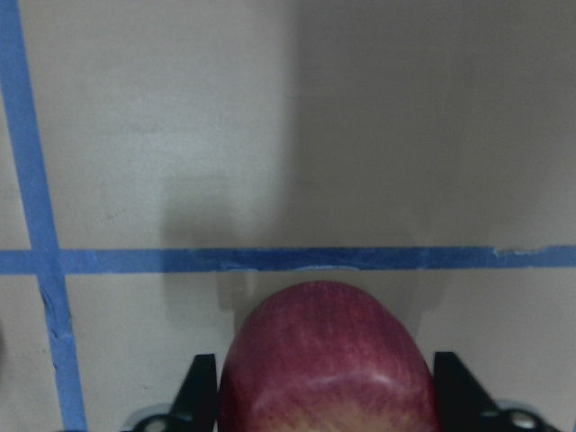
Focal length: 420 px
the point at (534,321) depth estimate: 18.3 centimetres.
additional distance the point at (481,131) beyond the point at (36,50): 2.0 centimetres.
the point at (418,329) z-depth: 17.9 centimetres.
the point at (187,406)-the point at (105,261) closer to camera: The point at (187,406).
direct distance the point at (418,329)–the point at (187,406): 10.5 centimetres.
